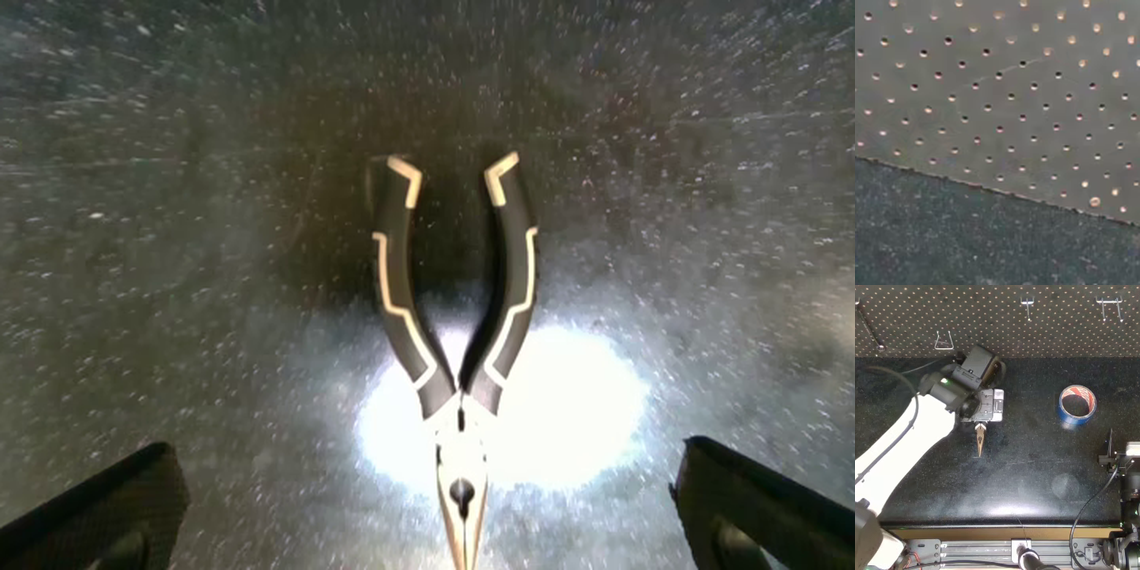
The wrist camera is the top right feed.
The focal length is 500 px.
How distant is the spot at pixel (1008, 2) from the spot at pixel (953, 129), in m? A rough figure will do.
0.10
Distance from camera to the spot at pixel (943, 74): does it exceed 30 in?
no
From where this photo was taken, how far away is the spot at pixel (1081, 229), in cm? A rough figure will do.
37
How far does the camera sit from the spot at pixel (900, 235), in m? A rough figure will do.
0.32
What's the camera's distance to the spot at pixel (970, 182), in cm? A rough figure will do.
38
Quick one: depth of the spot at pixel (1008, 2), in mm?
317
